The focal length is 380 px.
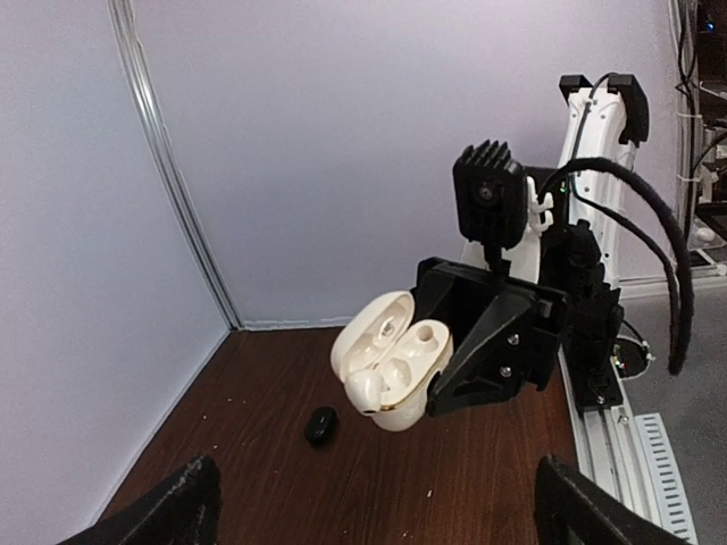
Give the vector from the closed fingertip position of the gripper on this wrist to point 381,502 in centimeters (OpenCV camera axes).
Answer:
(0.8, 21.7, 32.8)

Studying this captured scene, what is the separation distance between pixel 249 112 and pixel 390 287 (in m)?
0.450

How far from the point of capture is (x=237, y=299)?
0.902 meters

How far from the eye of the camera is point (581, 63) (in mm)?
484

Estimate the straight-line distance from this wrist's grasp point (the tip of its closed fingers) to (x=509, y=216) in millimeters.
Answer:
143

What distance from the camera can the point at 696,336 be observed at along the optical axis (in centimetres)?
47.5

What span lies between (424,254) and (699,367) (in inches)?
20.90

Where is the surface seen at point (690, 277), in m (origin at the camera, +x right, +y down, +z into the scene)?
(0.134, -0.003, 0.124)

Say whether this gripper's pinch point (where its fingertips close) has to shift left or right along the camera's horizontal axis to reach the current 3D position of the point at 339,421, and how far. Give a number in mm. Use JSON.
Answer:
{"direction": "left", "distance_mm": 54}

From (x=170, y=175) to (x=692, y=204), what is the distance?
1.062 meters

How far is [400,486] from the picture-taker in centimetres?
43.5

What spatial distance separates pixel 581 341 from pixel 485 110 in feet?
1.280

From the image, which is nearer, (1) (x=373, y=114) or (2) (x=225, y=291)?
(1) (x=373, y=114)

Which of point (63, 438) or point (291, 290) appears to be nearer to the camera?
point (63, 438)

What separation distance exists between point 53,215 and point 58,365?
250 mm

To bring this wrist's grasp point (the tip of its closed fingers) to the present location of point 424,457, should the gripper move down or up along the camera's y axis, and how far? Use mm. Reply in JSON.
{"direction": "down", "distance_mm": 175}

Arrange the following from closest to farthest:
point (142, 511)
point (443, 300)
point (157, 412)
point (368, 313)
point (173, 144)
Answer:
point (142, 511) < point (368, 313) < point (443, 300) < point (157, 412) < point (173, 144)

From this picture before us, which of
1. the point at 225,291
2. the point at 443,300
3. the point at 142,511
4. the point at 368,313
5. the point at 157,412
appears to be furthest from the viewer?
the point at 225,291

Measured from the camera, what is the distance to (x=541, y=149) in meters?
0.574

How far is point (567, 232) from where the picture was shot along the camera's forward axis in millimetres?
299

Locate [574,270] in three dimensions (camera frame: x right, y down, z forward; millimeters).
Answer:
(176, -11, 304)

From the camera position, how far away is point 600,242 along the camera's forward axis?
40.7 centimetres

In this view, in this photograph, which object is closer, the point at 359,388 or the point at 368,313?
the point at 359,388

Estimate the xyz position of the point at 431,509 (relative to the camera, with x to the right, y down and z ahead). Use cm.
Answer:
(6.8, 26.6, 39.6)

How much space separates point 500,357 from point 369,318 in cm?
8.1

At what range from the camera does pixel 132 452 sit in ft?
1.858

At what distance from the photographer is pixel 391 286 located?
2.560 feet
